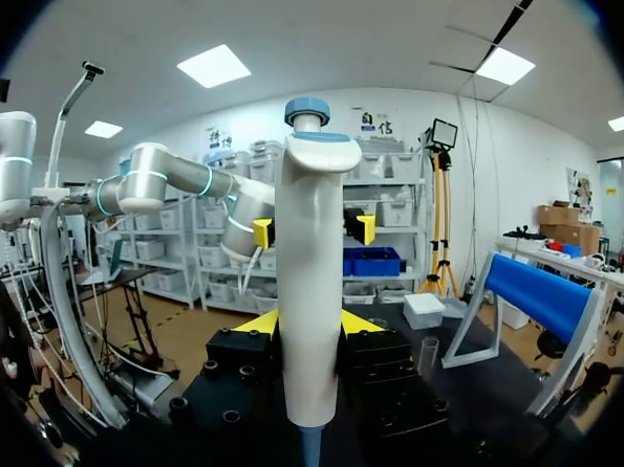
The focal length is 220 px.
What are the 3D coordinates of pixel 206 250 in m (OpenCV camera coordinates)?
(-1.133, 0.187, 2.177)

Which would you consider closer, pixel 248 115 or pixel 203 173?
pixel 203 173

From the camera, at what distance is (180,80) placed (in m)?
1.678

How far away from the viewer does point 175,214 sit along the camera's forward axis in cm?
222.4

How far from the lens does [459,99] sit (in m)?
1.992

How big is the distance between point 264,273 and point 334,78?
7.420 feet

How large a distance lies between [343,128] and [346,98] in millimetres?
406

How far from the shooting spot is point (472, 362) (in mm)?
350

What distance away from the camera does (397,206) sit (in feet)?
5.707

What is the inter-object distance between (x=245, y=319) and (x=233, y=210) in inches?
79.41

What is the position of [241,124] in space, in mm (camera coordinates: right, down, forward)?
(-916, -1428, 2535)

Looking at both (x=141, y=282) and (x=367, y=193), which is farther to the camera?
(x=141, y=282)

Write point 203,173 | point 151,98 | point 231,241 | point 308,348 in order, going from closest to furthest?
1. point 308,348
2. point 231,241
3. point 203,173
4. point 151,98

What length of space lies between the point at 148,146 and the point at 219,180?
0.920 feet

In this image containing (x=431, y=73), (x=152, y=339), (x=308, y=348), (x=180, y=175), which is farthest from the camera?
(x=431, y=73)

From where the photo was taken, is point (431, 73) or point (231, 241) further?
point (431, 73)

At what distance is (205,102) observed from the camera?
2.307 m

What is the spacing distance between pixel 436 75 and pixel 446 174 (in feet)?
3.956

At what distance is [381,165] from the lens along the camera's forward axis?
1826 millimetres

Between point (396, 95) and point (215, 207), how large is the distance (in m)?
2.476

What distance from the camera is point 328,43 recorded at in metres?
1.437

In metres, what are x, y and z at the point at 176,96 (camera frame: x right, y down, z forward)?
(-1.694, -1.711, 1.992)

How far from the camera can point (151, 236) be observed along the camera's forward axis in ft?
9.419
